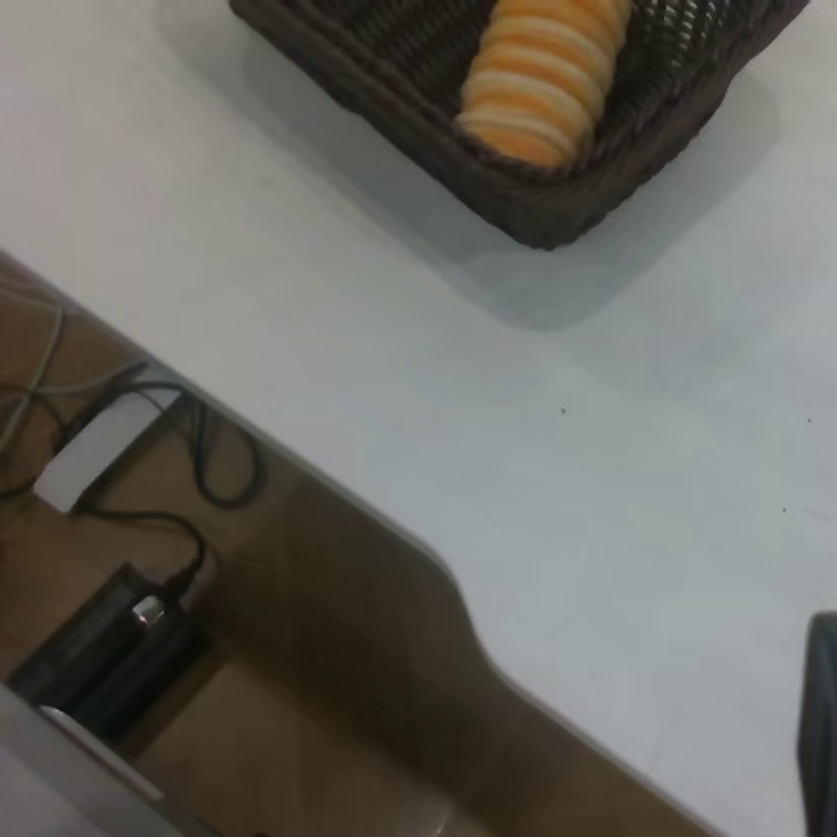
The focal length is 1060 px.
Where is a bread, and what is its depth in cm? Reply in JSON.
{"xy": [537, 79], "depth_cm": 46.8}
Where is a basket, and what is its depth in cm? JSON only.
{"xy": [578, 185], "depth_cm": 42.2}
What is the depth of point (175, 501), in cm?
132.3
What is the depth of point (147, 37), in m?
0.55
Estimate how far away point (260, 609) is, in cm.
126.4
